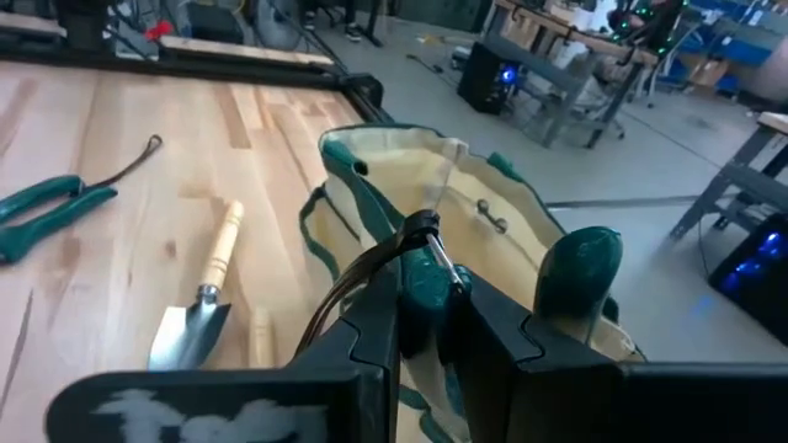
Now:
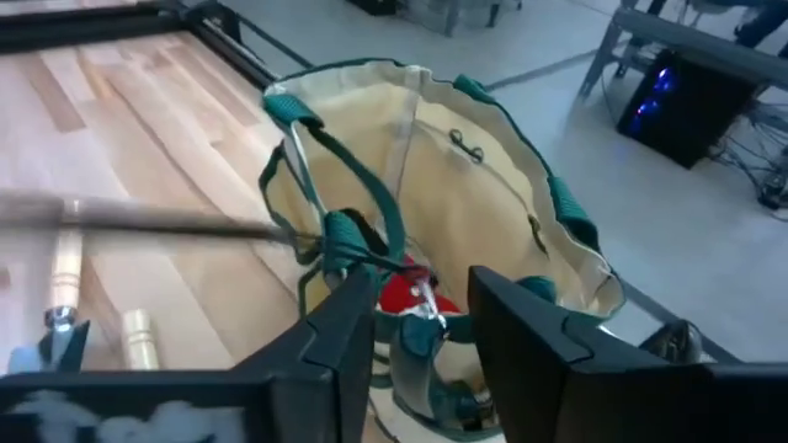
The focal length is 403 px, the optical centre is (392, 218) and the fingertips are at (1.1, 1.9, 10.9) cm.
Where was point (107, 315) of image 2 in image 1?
[241, 306]
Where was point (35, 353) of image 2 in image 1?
[184, 316]
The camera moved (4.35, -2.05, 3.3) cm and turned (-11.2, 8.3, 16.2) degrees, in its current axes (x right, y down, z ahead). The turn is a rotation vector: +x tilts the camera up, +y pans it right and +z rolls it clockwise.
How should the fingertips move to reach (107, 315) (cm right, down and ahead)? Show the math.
In image 1: (241, 306)
Lens distortion: small
Corrected for the turn = (241, 306) rotated by (11.2, -8.3, -16.2) degrees = (199, 277)
Disparity in x = 199 − 107 = 92 px
Pixels from centre = 199 − 392 = -193 px
Depth = (focal length × move right − pixels from centre × move ahead) ÷ disparity = (403 × 4.35 − (-193) × 3.3) ÷ 92 = (1753.05 − (-636.9)) ÷ 92 = 2389.95 ÷ 92 = 26.0 cm
Right of the camera ≈ -18.6 cm
Down from the camera ≈ 6.4 cm
Offset = (right, down, depth) − fingertips = (-18.6, 6.4, 26.0) − (1.1, 1.9, 10.9) = (-19.7, 4.5, 15.1) cm
Between the fingers? no
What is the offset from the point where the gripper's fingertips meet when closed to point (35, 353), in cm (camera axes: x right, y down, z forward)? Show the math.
In image 1: (184, 316)
Lens distortion: small
Corrected for the turn = (184, 316) rotated by (11.2, -8.3, -16.2) degrees = (143, 305)
Disparity in x = 143 − 35 = 108 px
Pixels from centre = 143 − 392 = -249 px
Depth = (focal length × move right − pixels from centre × move ahead) ÷ disparity = (403 × 4.35 − (-249) × 3.3) ÷ 108 = (1753.05 − (-821.7)) ÷ 108 = 2574.75 ÷ 108 = 23.8 cm
Right of the camera ≈ -21.4 cm
Down from the camera ≈ 8.1 cm
Offset = (right, down, depth) − fingertips = (-21.4, 8.1, 23.8) − (1.1, 1.9, 10.9) = (-22.5, 6.2, 12.9) cm
Between the fingers? no
